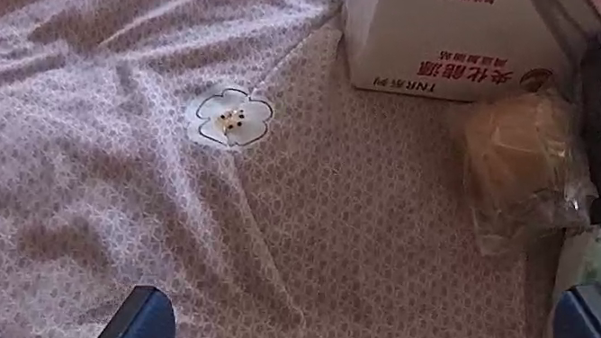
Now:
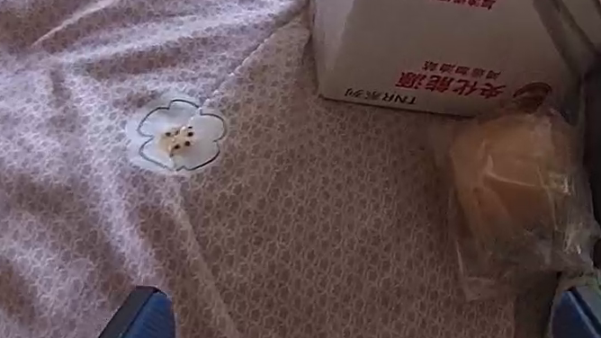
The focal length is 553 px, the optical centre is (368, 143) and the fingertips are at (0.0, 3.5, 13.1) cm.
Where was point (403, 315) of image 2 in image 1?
[426, 268]
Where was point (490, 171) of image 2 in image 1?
[497, 140]
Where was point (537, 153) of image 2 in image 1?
[537, 124]
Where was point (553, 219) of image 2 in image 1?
[553, 180]
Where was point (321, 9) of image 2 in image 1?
[351, 12]
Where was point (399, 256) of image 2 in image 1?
[421, 218]
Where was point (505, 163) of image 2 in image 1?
[510, 133]
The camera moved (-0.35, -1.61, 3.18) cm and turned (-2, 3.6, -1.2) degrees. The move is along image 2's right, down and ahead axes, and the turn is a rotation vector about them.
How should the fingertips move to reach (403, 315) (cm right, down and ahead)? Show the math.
Same point in image 1: (426, 268)
Lens distortion: small
Without the rotation = (426, 268) rotated by (2, -3.6, 1.2) degrees = (388, 248)
Parallax in y = 248 - 315 = -67 px
Pixels from centre = 248 - 143 = 105 px
Depth = (focal length × move down - pixels from centre × move ahead) / parallax = (553 × (-1.61) - 105 × 3.18) / (-67) = (-890.33 - 333.9) / (-67) = -1224.23 / (-67) = 18.3 cm
Right of the camera ≈ 1.2 cm
Down from the camera ≈ 5.9 cm
From the fingertips = (right, down, depth) - fingertips = (1.2, 5.9, 18.3) - (0.0, 3.5, 13.1) = (1.2, 2.4, 5.2) cm
Between the fingers? no
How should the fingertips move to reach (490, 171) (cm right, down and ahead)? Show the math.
Same point in image 1: (497, 140)
Lens distortion: small
Without the rotation = (497, 140) rotated by (2, -3.6, 1.2) degrees = (461, 123)
Parallax in y = 123 - 171 = -48 px
Pixels from centre = 123 - 143 = -20 px
Depth = (focal length × move down - pixels from centre × move ahead) / parallax = (553 × (-1.61) - (-20) × 3.18) / (-48) = (-890.33 - (-63.6)) / (-48) = -826.73 / (-48) = 17.2 cm
Right of the camera = (x - centre x) × depth / focal length = (490 - 368) × 17.2 / 553 = 3.8 cm
Down from the camera = (y - centre y) × depth / focal length = (171 - 143) × 17.2 / 553 = 0.9 cm
From the fingertips = (right, down, depth) - fingertips = (3.8, 0.9, 17.2) - (0.0, 3.5, 13.1) = (3.8, -2.6, 4.1) cm
Between the fingers? no
